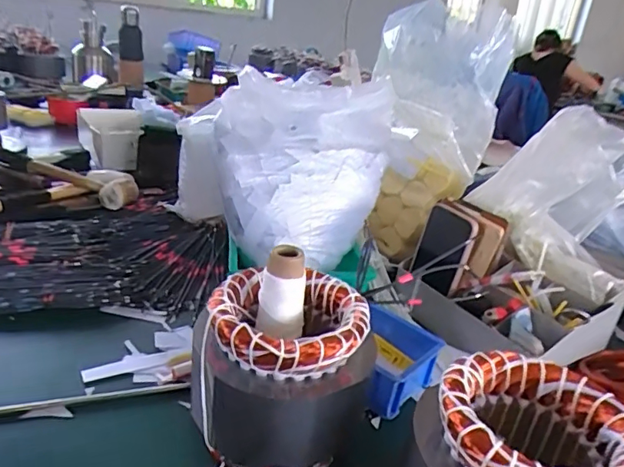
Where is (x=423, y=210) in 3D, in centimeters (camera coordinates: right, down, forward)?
(16.6, -3.5, 75.5)

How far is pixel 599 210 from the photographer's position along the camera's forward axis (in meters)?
0.741

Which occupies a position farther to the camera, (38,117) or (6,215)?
(38,117)

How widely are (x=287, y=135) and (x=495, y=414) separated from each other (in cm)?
38.1

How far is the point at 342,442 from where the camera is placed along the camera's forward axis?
0.495 meters

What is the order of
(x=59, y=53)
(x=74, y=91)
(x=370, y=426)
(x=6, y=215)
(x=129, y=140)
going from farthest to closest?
(x=59, y=53), (x=74, y=91), (x=129, y=140), (x=6, y=215), (x=370, y=426)

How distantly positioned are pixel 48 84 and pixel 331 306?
5.414 ft

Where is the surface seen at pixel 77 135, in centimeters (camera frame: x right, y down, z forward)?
(-60.5, -25.3, 129.8)

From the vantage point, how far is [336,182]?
2.167ft

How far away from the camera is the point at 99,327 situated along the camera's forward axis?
0.577 meters

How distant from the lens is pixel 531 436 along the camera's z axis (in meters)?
0.380

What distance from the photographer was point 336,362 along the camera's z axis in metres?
0.387

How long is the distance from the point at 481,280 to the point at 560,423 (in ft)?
0.839

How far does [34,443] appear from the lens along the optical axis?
1.389 feet

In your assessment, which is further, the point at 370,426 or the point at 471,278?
the point at 471,278

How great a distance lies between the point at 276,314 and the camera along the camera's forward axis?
419mm

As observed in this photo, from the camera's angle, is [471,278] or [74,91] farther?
[74,91]

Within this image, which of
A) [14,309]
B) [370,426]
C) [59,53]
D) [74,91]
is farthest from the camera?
[59,53]

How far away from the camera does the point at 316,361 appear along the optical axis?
1.203 feet

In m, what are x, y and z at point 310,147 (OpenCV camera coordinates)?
(-0.002, -0.108, 0.629)

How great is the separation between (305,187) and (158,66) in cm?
214.3

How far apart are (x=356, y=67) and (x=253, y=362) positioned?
3.489 feet

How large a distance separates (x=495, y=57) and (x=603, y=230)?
47.4 cm
